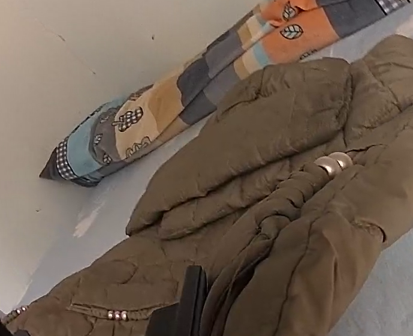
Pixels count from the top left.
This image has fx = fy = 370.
Tell me the distance from the camera to the jacket seen at <291, 158>.
Approximately 419 mm

depth of the point at <206, 24>
Approximately 1336 mm

I'm trying to figure out if the point at <91, 33> or the point at <146, 165> is closer to the camera. Which?
The point at <146, 165>

